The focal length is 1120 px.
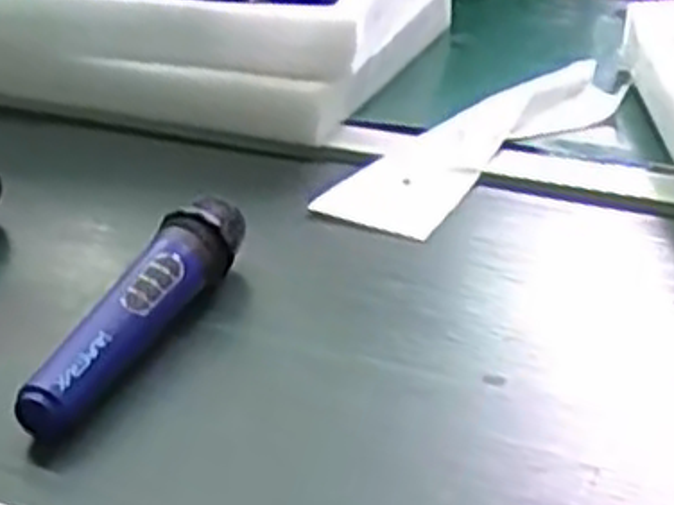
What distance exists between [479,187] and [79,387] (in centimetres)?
34.0

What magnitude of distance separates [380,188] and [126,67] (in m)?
0.255

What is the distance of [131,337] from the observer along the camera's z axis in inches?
24.02

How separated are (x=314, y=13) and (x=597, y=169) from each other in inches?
9.26

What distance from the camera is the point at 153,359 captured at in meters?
0.628

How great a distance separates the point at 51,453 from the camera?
567 mm

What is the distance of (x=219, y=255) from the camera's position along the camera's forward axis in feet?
2.206

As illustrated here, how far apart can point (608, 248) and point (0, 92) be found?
1.759ft

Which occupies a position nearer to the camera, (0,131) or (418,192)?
(418,192)

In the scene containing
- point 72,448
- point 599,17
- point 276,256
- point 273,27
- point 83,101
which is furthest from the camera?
point 599,17

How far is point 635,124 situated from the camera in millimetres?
879

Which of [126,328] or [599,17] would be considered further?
[599,17]

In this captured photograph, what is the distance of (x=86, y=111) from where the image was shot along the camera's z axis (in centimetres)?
96.4

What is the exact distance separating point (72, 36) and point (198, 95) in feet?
0.396

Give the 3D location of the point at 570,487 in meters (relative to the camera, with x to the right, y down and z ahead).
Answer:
(0.115, 0.115, 0.543)

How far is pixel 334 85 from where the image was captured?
844 mm

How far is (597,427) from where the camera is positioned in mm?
578

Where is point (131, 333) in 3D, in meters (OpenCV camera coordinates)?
(-0.112, 0.045, 0.610)

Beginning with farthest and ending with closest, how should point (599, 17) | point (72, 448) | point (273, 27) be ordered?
point (599, 17), point (273, 27), point (72, 448)

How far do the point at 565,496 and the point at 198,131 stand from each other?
49.2 centimetres

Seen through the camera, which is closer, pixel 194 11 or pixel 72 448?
pixel 72 448

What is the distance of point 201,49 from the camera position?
0.870m

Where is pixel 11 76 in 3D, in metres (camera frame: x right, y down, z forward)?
(-0.273, -0.147, 0.954)
